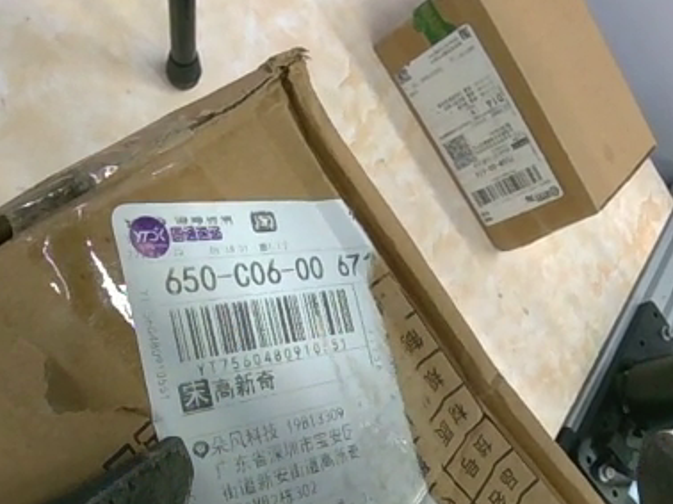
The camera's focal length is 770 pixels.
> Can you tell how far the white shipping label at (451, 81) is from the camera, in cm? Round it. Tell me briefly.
The depth is 52 cm.
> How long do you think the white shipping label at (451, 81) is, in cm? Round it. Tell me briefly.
My estimate is 13 cm.
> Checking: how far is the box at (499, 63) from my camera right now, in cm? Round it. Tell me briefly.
It's roughly 50 cm from the lens.
